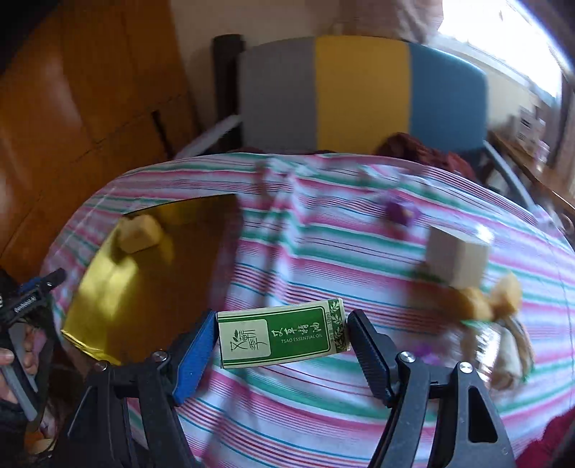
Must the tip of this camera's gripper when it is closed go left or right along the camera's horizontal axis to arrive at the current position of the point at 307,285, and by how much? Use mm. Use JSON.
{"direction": "right", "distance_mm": 29}

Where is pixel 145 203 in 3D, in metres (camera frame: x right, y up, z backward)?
(-0.343, 0.120, -0.470)

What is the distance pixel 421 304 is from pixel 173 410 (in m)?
0.27

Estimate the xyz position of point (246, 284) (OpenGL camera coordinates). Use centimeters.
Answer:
(-4.6, -4.2, -27.6)

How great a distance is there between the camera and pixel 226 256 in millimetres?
270

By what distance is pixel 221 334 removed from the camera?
4.32 inches

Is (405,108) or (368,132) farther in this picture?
(368,132)

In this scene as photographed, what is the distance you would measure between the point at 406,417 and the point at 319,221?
1.011ft

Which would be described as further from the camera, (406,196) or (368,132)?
(368,132)

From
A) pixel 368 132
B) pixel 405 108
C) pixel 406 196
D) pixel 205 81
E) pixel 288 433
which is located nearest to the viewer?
pixel 288 433

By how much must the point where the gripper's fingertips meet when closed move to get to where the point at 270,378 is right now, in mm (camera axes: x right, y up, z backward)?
(-13, -91, -68)

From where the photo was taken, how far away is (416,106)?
1.931 feet

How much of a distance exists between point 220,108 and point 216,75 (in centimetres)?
19.5

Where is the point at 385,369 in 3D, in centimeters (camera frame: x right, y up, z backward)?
(3.9, -4.4, -6.8)

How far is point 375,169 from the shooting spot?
1.282 ft

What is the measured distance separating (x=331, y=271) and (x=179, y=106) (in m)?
1.37

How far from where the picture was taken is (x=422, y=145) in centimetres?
50.3

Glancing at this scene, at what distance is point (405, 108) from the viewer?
0.62 metres

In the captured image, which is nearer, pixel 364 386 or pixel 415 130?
pixel 364 386

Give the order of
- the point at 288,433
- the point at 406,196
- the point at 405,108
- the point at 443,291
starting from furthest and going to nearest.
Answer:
1. the point at 405,108
2. the point at 406,196
3. the point at 443,291
4. the point at 288,433

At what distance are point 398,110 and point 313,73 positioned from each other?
0.36 m

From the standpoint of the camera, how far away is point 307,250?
11.95 inches

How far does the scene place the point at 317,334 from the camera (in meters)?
0.11

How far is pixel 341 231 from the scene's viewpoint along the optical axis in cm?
31.6

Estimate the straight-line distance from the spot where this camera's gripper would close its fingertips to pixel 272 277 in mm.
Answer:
138

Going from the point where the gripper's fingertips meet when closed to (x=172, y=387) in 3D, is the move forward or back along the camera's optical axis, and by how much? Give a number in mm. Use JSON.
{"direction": "back", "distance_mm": 69}

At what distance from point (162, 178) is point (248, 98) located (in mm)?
594
